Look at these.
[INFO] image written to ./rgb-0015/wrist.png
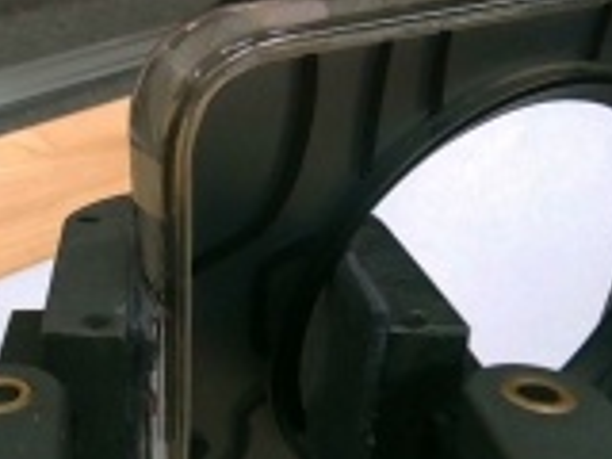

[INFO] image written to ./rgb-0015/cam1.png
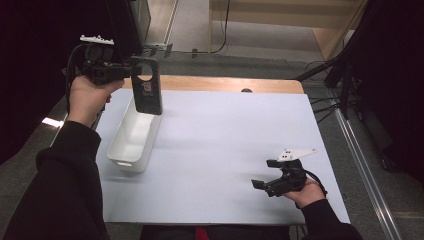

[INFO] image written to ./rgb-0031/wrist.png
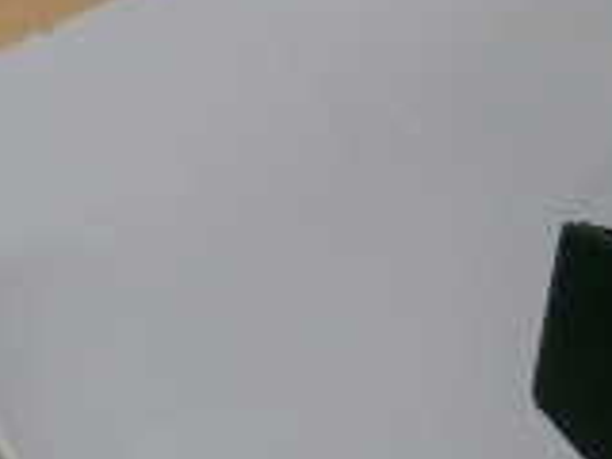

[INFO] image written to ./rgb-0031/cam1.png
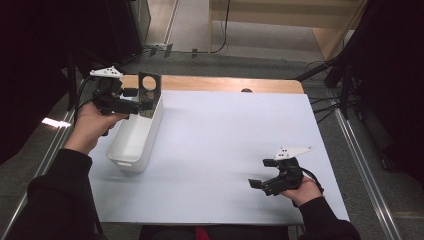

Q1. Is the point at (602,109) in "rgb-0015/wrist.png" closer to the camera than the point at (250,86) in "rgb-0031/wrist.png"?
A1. Yes.

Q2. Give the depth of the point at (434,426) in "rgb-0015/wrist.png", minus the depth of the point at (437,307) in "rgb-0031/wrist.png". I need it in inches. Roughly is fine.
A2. -12 inches.

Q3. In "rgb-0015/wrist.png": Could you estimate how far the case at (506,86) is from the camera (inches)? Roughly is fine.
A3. Approximately 3 inches.

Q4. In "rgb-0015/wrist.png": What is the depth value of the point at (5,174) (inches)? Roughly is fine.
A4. Approximately 18 inches.

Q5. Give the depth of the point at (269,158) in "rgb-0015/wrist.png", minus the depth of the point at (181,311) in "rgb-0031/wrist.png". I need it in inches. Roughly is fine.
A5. -10 inches.

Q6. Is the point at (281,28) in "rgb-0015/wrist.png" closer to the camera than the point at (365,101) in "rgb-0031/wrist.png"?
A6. Yes.

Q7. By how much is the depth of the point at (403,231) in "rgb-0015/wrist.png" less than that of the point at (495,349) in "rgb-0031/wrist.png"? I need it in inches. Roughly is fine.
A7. 12 inches.

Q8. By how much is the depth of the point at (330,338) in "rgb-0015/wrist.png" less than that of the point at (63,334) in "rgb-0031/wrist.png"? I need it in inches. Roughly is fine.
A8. 9 inches.

